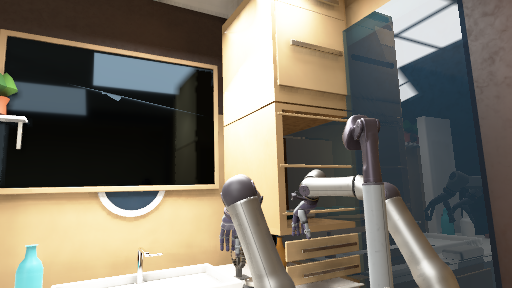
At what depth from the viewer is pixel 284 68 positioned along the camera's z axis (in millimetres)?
1626

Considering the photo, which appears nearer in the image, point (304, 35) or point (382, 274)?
point (382, 274)

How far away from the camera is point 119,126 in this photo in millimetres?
2120

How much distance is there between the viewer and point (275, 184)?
5.065 ft

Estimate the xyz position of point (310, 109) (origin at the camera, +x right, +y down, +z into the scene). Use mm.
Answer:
(288, -182, 1686)

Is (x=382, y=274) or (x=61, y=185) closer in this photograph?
(x=382, y=274)

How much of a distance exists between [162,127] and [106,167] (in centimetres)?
45.1

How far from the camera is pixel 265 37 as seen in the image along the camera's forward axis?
5.559 feet

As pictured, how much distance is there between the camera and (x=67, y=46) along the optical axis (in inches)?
80.36

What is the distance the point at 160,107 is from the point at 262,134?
37.41 inches

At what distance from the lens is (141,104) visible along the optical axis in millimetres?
2209

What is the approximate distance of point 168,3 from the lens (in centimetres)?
243.9

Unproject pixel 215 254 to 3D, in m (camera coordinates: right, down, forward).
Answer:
(-0.298, 0.813, 2.350)

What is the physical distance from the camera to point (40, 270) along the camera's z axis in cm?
134.1

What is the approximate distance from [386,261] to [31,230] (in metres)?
1.961

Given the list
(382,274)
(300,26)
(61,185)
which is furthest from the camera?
(61,185)

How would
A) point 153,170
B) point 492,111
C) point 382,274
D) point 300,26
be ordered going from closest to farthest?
point 382,274
point 492,111
point 300,26
point 153,170

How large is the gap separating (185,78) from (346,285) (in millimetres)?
1742

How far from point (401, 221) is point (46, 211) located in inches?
76.23

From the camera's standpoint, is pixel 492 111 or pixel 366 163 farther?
pixel 492 111

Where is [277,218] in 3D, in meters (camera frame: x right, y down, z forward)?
(0.102, 0.354, 1.515)

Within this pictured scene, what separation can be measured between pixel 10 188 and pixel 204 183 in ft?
3.749

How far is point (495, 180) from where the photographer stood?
122.9cm
